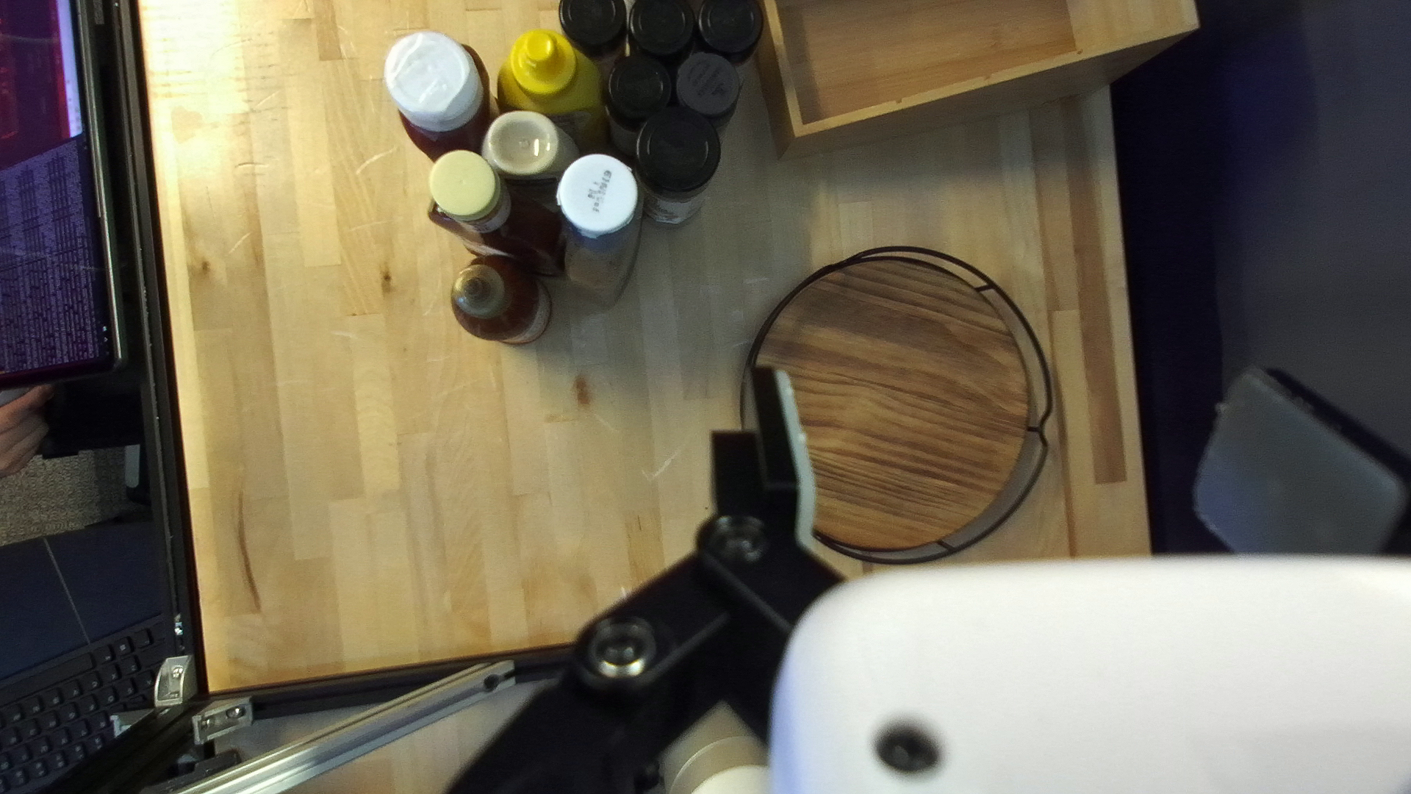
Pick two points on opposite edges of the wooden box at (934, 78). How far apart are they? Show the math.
Physical span ≈ 27.3 cm
Edges: (761, 78), (1115, 78)
Span in pixels = 1115 − 761 = 354 px
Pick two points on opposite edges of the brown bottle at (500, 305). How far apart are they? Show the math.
Physical span ≈ 5.1 cm
Edges: (489, 339), (514, 263)
Span in pixels = √((514 − 489)² + (339 − 263)²) = 80 px
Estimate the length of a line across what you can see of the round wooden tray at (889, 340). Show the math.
Physical span ≈ 24.5 cm
Edges: (856, 261), (961, 547)
Span in pixels = √((961 − 856)² + (547 − 261)²) = 305 px
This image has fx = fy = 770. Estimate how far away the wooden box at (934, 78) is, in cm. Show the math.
Distance = focal length × physical span / span in pixels = 770 × 27.3 / 354 = 59.4 cm
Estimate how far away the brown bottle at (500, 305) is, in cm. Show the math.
Distance = focal length × physical span / span in pixels = 770 × 5.1 / 80 = 49.1 cm
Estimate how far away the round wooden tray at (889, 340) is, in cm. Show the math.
Distance = focal length × physical span / span in pixels = 770 × 24.5 / 305 = 61.9 cm
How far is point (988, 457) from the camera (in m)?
0.61
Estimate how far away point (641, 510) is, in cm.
61.9
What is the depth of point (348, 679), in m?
0.59
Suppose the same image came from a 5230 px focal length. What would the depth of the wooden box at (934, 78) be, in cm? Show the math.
Distance = focal length × physical span / span in pixels = 5230 × 27.3 / 354 = 403.3 cm
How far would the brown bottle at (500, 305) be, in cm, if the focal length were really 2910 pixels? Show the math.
Distance = focal length × physical span / span in pixels = 2910 × 5.1 / 80 = 185.5 cm
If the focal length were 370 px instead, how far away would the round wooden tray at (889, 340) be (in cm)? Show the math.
Distance = focal length × physical span / span in pixels = 370 × 24.5 / 305 = 29.7 cm
